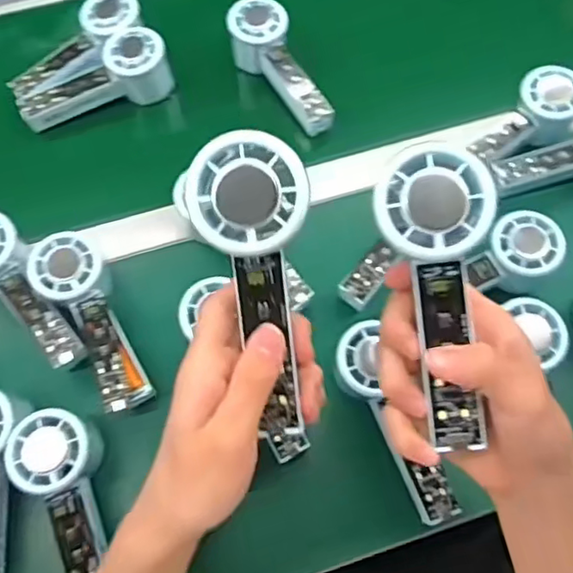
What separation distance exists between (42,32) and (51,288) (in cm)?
46.5

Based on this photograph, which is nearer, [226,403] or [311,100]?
[226,403]

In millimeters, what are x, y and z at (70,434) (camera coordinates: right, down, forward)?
(-156, 105, 454)

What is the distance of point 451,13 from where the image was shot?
3.109 feet

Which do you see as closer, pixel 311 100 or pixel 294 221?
pixel 294 221

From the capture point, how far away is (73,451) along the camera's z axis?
451 mm

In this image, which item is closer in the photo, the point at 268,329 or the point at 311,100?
the point at 268,329

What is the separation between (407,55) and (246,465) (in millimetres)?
837

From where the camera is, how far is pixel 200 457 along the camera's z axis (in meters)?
0.289

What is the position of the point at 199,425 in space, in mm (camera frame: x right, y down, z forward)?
(-41, 64, 294)

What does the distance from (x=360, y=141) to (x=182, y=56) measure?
353 mm

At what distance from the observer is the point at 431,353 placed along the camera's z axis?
0.302 metres

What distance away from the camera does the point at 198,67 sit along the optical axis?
78.1cm

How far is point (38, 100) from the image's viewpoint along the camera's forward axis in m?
0.600

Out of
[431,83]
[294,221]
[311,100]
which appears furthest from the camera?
[431,83]

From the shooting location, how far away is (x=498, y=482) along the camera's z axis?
0.338 metres

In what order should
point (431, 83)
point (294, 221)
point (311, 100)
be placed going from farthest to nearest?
point (431, 83)
point (311, 100)
point (294, 221)

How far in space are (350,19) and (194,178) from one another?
0.738m

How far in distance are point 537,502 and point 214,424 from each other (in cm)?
18.4

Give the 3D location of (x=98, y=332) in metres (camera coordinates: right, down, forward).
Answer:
(-0.151, 0.035, 0.497)

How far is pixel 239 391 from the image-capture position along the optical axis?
0.296 meters

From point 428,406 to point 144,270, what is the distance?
34.7 cm

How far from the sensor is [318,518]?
532 mm
